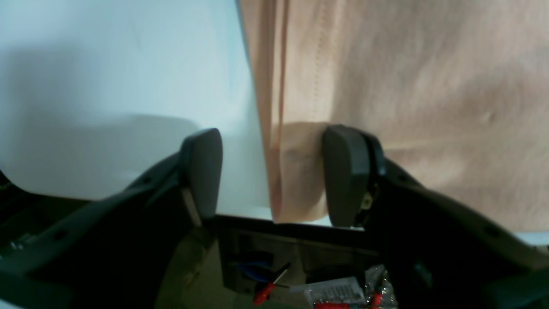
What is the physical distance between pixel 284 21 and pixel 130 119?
0.117 metres

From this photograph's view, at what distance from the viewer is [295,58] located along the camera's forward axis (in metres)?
0.108

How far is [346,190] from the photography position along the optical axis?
8.3cm

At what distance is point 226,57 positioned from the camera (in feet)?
0.389

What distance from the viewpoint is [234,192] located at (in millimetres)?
153

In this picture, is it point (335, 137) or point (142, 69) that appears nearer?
point (335, 137)

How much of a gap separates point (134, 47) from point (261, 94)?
7.8cm

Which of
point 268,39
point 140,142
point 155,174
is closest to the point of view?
point 155,174

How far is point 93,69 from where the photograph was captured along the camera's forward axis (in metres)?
0.143

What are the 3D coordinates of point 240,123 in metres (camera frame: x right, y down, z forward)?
(-0.022, -0.019, 0.131)

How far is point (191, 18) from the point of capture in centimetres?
11.4

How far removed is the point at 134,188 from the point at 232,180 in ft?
0.261

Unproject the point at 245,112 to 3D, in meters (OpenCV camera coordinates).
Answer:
(-0.019, -0.024, 0.128)

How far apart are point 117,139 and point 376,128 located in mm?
169

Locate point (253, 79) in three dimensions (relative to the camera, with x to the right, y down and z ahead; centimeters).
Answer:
(-1.3, -4.0, 12.0)

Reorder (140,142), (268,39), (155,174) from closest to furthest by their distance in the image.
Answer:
(155,174) → (268,39) → (140,142)

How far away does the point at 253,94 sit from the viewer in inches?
4.84

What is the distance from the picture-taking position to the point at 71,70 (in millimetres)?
149

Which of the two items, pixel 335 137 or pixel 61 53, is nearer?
pixel 335 137

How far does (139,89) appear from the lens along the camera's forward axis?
14.0 cm

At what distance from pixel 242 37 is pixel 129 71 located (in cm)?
7.4

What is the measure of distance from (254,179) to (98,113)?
11.7 centimetres

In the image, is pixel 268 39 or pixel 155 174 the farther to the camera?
pixel 268 39
